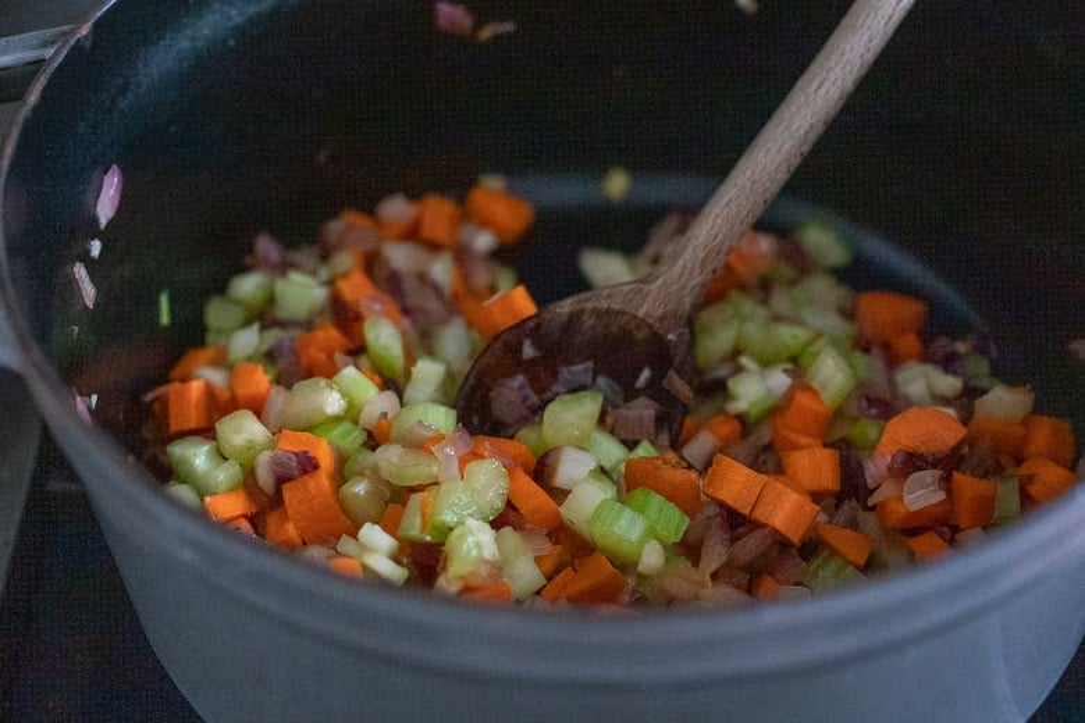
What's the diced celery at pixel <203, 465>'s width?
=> around 0.010 metres
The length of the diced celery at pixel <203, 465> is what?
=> around 0.017 metres
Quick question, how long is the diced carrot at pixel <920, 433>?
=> around 0.017 metres
